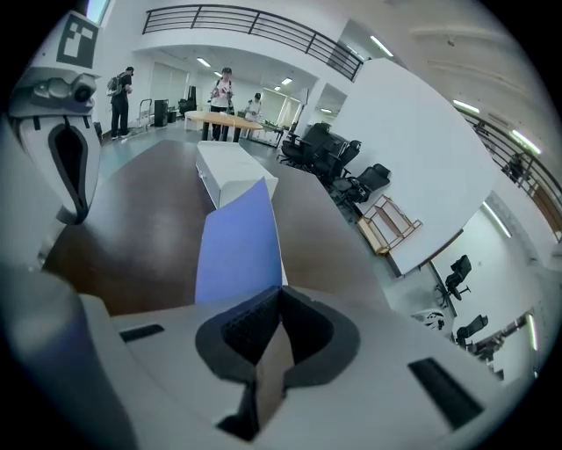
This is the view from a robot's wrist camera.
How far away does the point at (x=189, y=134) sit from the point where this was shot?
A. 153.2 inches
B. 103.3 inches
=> B. 103.3 inches
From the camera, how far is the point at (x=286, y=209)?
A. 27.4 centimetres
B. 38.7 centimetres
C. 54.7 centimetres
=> B. 38.7 centimetres
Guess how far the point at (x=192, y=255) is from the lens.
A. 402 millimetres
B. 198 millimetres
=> B. 198 millimetres
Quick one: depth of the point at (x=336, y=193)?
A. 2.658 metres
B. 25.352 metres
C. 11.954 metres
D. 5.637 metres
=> A. 2.658 metres
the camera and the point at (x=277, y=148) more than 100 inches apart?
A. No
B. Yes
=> B. Yes
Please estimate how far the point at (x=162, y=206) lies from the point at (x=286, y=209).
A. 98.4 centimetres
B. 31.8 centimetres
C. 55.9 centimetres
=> B. 31.8 centimetres
